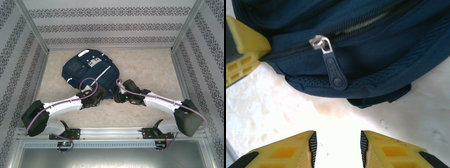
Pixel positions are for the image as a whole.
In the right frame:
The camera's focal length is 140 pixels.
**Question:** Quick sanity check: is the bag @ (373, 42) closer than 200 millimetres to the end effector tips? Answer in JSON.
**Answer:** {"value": true}

